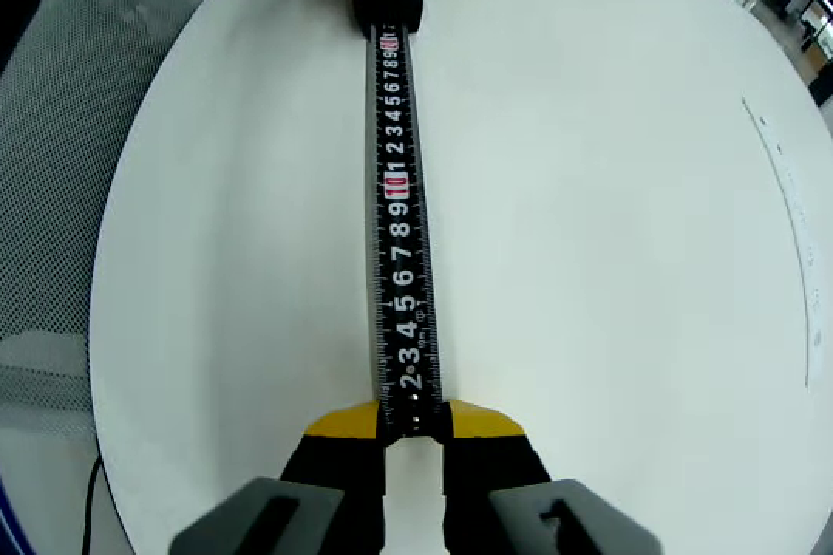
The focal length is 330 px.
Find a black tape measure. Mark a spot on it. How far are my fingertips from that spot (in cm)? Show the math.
Where the fingertips would meet: at (427, 400), depth ≈ 12.5 cm
Black tape measure: at (407, 348), depth ≈ 11.9 cm
Ahead = object depth - fingertip depth = 11.9 - 12.5 = -0.6 cm
Right of the fingertips ≈ -0.8 cm
Down from the fingertips ≈ -2.5 cm
Straight-line distance = sqrt(ahead^2 + right^2 + down^2) = sqrt((-0.6)^2 + (-0.8)^2 + (-2.5)^2) = 2.7 cm
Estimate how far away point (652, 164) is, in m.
0.154
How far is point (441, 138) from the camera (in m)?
0.156
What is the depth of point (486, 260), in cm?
14.0
